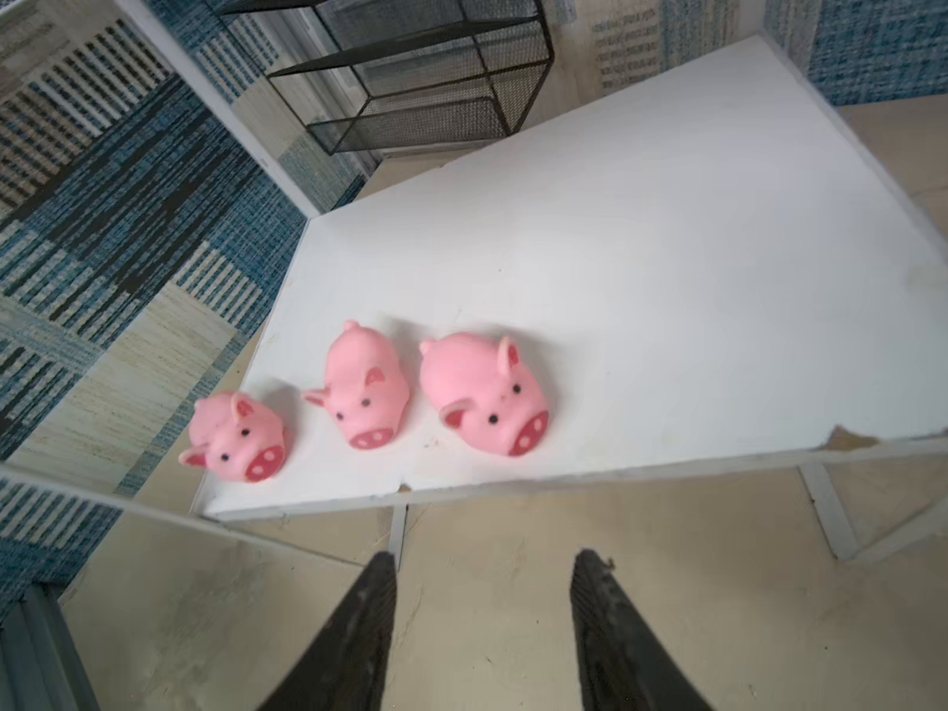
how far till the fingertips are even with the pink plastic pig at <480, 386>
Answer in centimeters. 4.3
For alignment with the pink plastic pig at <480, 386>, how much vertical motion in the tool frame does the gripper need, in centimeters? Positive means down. -2.3
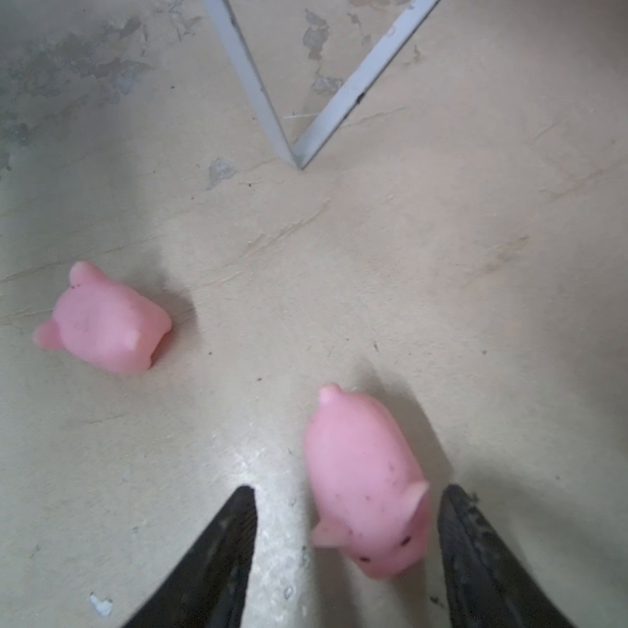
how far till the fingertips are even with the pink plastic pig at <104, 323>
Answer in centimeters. 5.2
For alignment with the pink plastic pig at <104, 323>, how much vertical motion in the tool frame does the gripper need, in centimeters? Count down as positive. -2.5
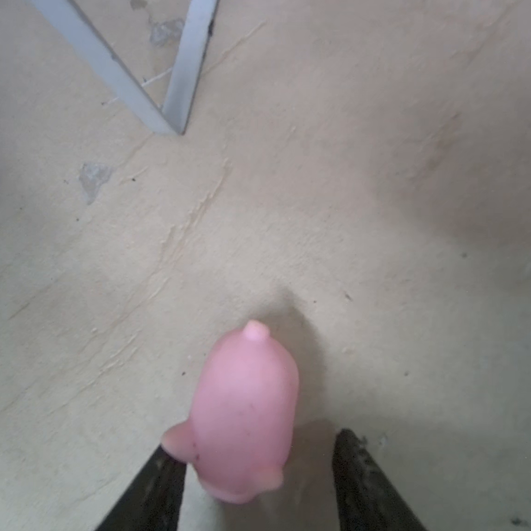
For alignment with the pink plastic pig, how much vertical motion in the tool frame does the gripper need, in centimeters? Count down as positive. -1.4
